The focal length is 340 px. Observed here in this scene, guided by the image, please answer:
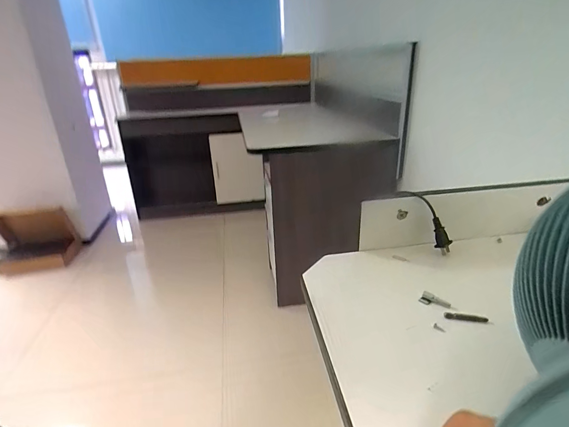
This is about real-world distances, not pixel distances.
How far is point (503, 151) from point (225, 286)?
1557 millimetres

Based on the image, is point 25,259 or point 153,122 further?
point 153,122

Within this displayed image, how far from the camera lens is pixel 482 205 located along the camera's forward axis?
55.8cm

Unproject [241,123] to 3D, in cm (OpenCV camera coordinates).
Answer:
(-25.6, -53.9, 202.3)

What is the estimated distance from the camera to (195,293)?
2.299m

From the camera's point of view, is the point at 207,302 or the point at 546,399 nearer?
the point at 546,399

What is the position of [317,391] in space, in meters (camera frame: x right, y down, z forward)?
(0.137, 0.742, 1.417)

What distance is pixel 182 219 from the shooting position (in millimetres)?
2093

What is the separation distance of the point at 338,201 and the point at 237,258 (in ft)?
2.343

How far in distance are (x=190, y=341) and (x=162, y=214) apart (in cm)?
94.1

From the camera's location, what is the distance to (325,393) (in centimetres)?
139.6

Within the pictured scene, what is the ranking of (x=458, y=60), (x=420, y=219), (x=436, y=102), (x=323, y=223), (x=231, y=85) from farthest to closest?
(x=231, y=85), (x=323, y=223), (x=436, y=102), (x=458, y=60), (x=420, y=219)

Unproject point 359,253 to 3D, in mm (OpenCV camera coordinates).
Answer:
(124, 65, 561)

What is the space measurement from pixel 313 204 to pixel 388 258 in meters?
1.012

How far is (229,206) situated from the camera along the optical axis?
7.497 feet

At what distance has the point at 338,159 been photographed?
1.341 metres

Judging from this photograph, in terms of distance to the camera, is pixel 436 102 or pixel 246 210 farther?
pixel 246 210

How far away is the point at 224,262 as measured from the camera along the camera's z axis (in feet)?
6.601

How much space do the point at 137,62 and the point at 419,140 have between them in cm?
175.0

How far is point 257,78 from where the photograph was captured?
2090 mm

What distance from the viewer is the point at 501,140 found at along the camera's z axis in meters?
1.491

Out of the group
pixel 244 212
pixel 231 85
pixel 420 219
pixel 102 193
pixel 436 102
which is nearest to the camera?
pixel 420 219

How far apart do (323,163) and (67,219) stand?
1410 millimetres
